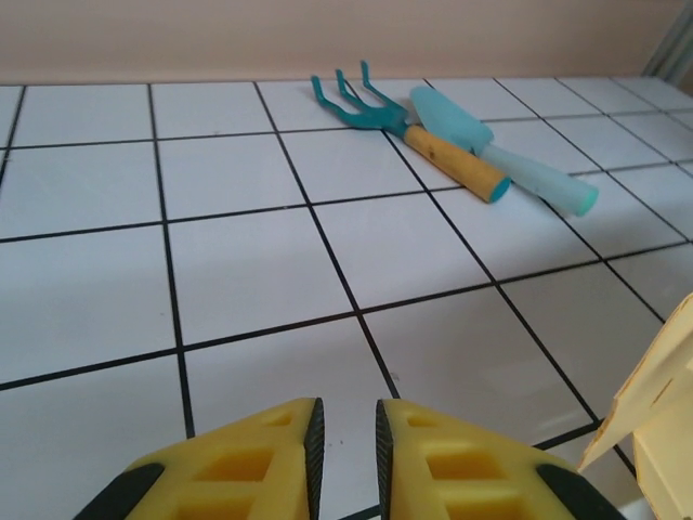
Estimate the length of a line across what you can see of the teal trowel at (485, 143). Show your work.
Actual size ~ 18.9 cm
Edge pixels: (411, 98), (590, 207)
Apparent size = sqrt((590 - 411)**2 + (207 - 98)**2) = 210 px
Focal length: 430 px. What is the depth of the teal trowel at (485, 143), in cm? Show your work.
Depth = focal length * actual size / apparent size = 430 * 18.9 / 210 = 38.7 cm
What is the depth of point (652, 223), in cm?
36.2
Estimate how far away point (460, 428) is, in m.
0.07
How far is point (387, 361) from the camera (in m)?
0.23
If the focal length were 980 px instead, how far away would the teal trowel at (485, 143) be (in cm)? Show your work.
Depth = focal length * actual size / apparent size = 980 * 18.9 / 210 = 88.2 cm
